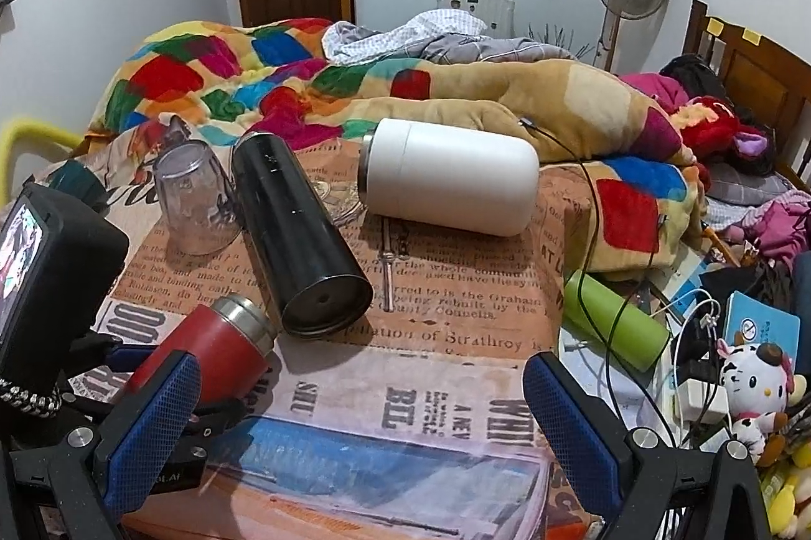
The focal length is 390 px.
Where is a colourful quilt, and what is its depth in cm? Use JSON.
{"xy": [230, 82], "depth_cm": 81.1}
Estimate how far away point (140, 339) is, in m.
0.266
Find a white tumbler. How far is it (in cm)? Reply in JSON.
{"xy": [458, 178], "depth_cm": 27.5}
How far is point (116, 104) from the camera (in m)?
0.697
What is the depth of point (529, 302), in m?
0.272
